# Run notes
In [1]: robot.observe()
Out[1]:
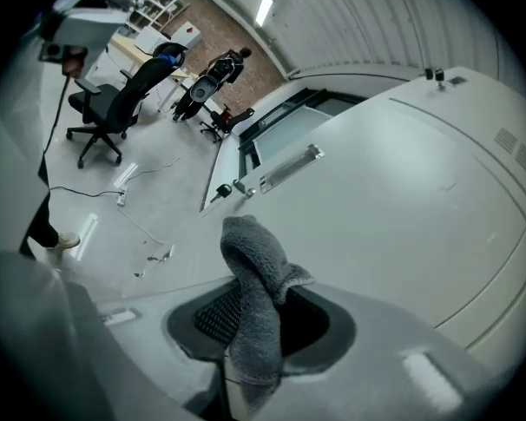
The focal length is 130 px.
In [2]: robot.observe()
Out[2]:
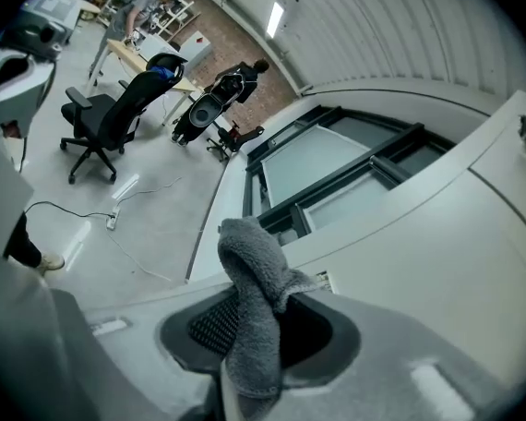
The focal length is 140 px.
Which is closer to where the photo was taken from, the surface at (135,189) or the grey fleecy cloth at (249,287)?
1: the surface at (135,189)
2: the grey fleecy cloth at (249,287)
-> 2: the grey fleecy cloth at (249,287)
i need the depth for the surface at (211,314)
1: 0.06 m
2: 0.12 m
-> 1: 0.06 m
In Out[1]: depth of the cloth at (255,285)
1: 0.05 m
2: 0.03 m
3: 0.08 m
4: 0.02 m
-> 3: 0.08 m
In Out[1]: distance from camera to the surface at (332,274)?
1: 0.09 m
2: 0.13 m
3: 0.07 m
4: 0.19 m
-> 1: 0.09 m
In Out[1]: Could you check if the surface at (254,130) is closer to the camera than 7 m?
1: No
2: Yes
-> 2: Yes
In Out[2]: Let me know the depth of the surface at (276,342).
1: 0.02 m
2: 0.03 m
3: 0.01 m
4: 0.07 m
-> 4: 0.07 m
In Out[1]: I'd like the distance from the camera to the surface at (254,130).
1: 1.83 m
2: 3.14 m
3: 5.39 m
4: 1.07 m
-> 2: 3.14 m
